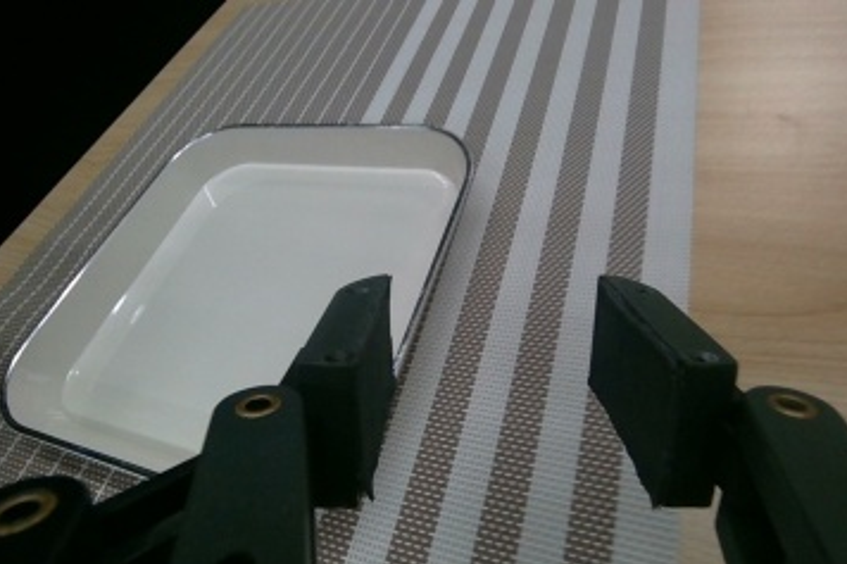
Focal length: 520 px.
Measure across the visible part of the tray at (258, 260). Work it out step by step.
True size ≈ 18.9 cm
Edges: (4, 388), (468, 168)
Size in pixels = √((468 - 4)² + (388 - 168)²) = 514 px
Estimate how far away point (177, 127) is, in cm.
29.7
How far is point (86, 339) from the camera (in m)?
0.210
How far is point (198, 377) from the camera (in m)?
0.188
